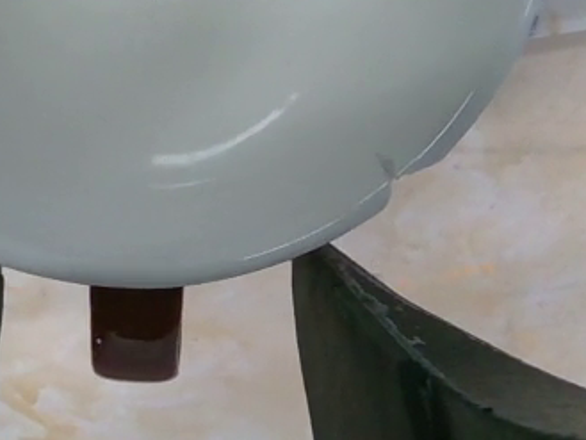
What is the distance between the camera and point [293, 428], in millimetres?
265 millimetres
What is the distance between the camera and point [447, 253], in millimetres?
234 millimetres
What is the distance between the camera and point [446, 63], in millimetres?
120 millimetres
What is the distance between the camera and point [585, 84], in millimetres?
210 millimetres
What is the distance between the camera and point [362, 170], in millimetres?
123 millimetres
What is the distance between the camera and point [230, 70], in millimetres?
146 millimetres
